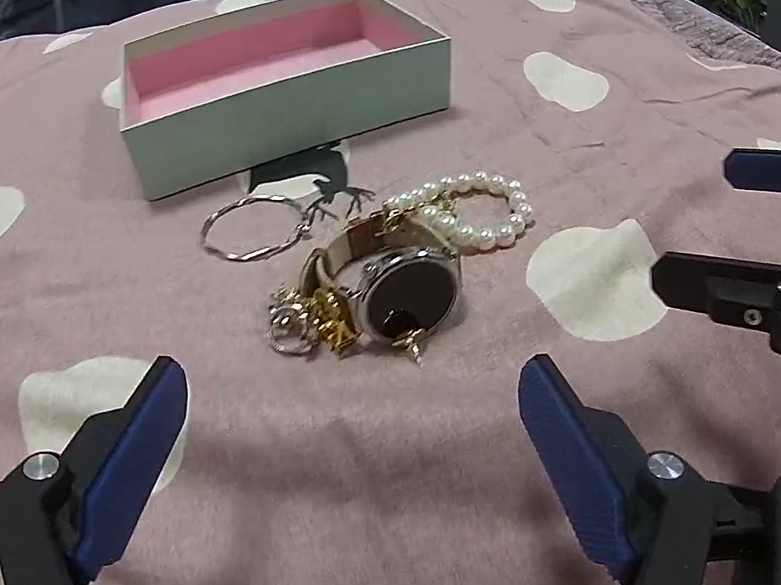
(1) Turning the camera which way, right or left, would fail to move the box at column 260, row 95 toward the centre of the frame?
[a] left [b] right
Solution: [b] right
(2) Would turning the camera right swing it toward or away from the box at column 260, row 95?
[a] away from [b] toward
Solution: [a] away from
